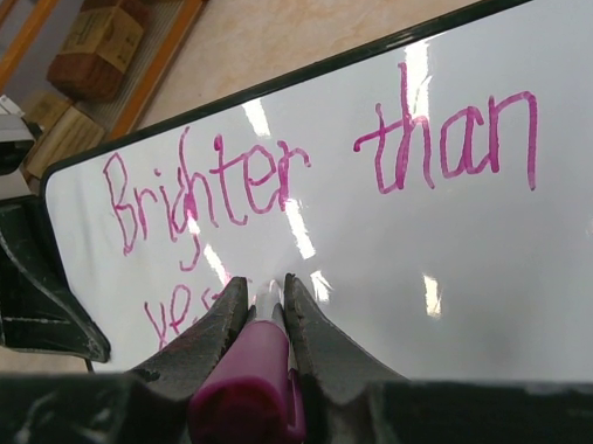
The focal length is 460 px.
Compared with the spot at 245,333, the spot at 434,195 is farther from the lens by 79 millimeters.
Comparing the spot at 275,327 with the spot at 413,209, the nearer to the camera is the spot at 275,327.
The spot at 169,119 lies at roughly 236 millimeters from the camera.
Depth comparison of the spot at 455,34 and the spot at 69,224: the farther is the spot at 69,224.
